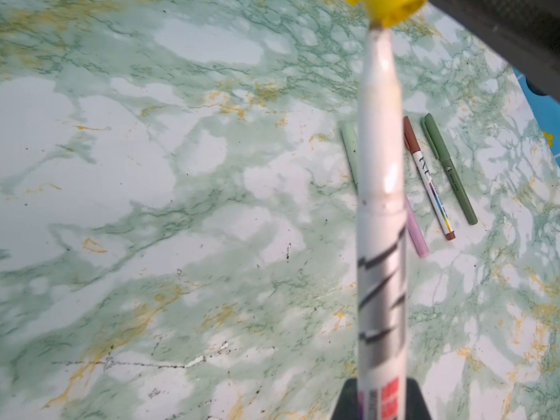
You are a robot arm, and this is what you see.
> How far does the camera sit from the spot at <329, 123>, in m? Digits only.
0.332
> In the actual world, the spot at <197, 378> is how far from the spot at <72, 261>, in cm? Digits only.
9.3
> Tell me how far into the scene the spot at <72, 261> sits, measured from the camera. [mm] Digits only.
228
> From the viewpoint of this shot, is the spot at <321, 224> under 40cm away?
Yes
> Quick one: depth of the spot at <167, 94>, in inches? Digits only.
11.1
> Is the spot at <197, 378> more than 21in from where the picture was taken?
No
